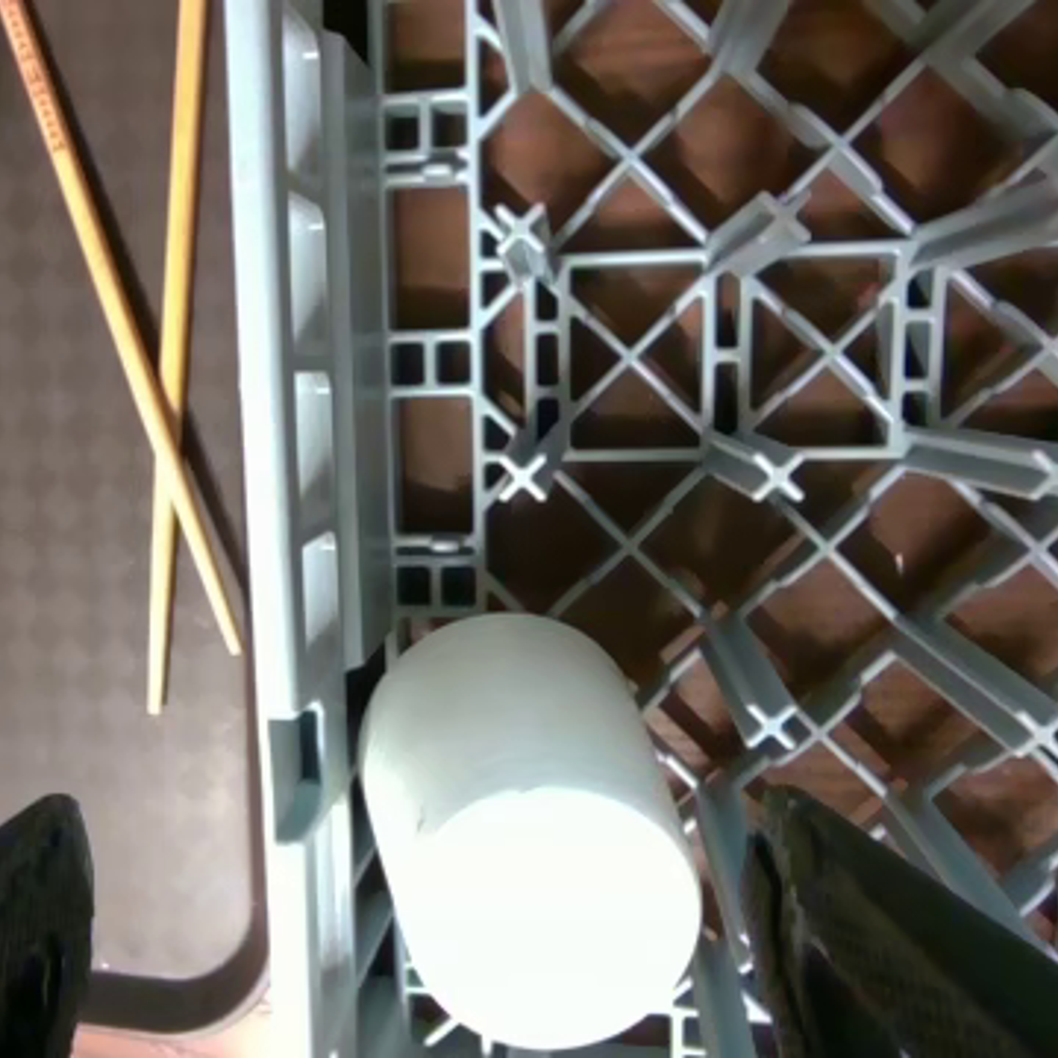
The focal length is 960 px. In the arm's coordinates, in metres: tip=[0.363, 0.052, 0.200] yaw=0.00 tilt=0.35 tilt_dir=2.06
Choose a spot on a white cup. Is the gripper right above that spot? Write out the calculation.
White cup: pixel (518, 803)
Where the gripper would land: (518, 563)
Error right in the image ≈ 0.007 m
Error up in the image ≈ -0.027 m
Image right, in the arm's axes = (cos(yaw), sin(yaw)) = (cos(0.00), sin(0.00)) = (1.000, 0.000)
Image up, in the arm's axes = (-sin(yaw), cos(yaw)) = (0.000, 1.000)
Move = error right × image right + error up × image up = 0.007 × (1.000, 0.000) + (-0.027) × (0.000, 1.000) = (0.007, -0.027) m
New position = tip + move = (0.363, 0.052) + (0.007, -0.027) = (0.370, 0.025) m
Length of the move = √(0.007² + (-0.027)²) = 0.028 m
Lined up (within 0.02 m)? 0.028 ≥ 0.02, so no
